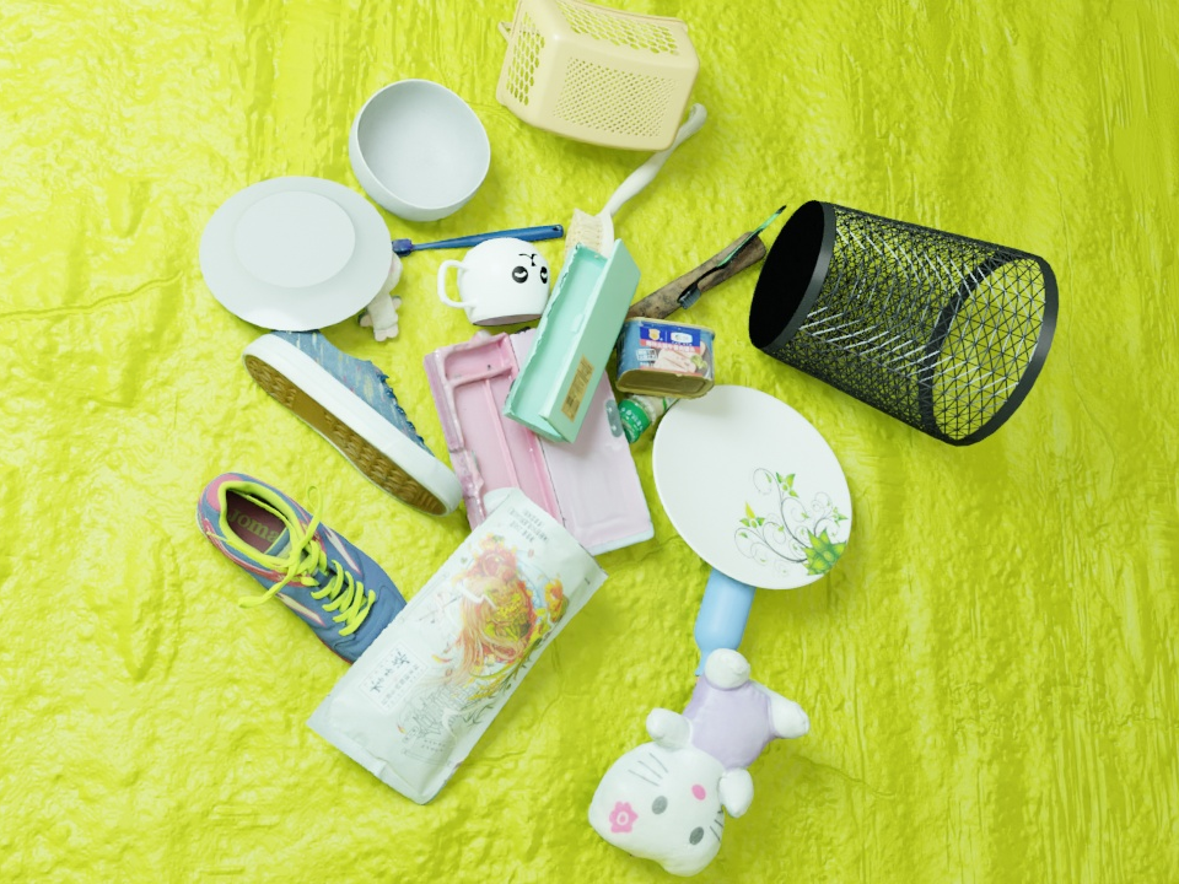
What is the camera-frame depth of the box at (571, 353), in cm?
103.8
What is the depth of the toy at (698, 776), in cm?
105.0
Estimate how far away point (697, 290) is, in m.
1.196
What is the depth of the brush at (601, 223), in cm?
119.0
